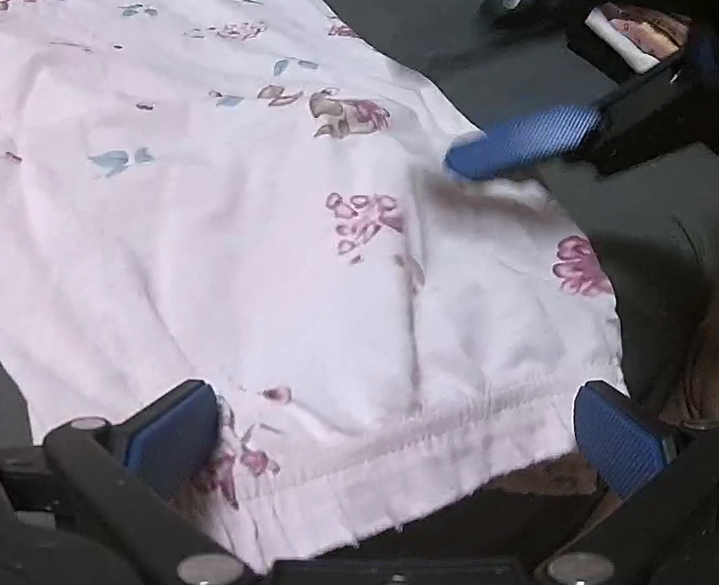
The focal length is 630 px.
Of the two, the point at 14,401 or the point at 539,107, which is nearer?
the point at 14,401

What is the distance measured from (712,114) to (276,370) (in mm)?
162

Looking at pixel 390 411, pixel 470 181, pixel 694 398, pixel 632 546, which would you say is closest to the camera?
pixel 632 546

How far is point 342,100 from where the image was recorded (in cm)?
23.4

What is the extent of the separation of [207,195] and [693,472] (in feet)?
0.552

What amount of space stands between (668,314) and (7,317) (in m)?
0.277

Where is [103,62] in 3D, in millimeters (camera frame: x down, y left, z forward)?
(-101, 118, 257)

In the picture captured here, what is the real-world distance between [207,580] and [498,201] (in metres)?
0.189

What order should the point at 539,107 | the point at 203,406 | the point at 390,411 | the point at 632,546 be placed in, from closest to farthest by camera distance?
the point at 632,546, the point at 203,406, the point at 390,411, the point at 539,107

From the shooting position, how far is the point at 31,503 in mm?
92

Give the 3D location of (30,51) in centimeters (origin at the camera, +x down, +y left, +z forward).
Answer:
(-10.4, 15.0, 24.2)

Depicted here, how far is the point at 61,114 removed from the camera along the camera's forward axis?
0.221 m

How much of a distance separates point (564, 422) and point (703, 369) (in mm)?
149

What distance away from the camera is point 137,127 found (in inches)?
8.76

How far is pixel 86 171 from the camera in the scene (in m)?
0.203

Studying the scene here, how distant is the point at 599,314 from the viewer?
20.2 cm

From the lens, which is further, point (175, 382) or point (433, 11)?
point (433, 11)

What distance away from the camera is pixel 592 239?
12.02 inches

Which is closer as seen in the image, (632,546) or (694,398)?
(632,546)

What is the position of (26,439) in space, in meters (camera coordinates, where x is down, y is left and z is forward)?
(0.040, 0.088, 0.148)

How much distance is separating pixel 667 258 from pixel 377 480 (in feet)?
0.805

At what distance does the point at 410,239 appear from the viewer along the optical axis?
0.198 m

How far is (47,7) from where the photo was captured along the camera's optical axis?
0.298 metres
